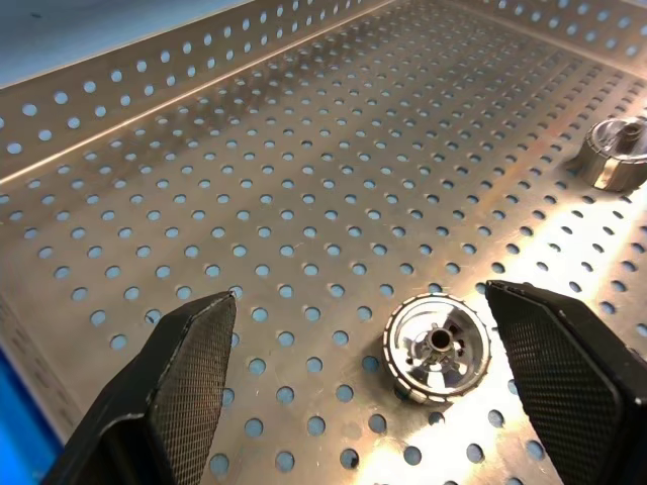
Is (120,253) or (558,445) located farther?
(120,253)

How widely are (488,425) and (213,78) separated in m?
0.263

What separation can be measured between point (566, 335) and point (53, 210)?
0.229m

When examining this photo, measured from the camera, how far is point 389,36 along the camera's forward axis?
32.9 cm

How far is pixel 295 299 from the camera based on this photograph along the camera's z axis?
0.181 m

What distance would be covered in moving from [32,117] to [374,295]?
0.662 ft

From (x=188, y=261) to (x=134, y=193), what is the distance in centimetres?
5.6

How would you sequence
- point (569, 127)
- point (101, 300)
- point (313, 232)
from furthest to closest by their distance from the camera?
point (569, 127)
point (313, 232)
point (101, 300)

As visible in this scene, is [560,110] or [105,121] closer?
[105,121]

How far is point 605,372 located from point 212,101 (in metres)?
0.262

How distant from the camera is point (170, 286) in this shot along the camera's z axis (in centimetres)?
18.3

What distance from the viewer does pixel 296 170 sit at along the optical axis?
23.3 centimetres

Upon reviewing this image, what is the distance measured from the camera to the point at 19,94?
0.200 metres

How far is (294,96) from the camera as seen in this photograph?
0.274m

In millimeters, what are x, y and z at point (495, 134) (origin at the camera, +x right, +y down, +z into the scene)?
(116, -74, 265)

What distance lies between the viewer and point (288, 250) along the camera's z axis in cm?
19.9

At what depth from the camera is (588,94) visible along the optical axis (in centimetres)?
29.7

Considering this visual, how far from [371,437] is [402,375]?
1.02 inches

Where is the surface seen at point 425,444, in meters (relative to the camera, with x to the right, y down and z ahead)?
(0.038, 0.075, 0.148)

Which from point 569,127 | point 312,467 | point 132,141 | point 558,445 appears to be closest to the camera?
point 558,445

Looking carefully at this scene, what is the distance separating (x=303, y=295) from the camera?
0.183m

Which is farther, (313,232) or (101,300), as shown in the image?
(313,232)

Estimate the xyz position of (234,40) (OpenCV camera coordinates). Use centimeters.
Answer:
(-6.0, -13.9, 26.9)
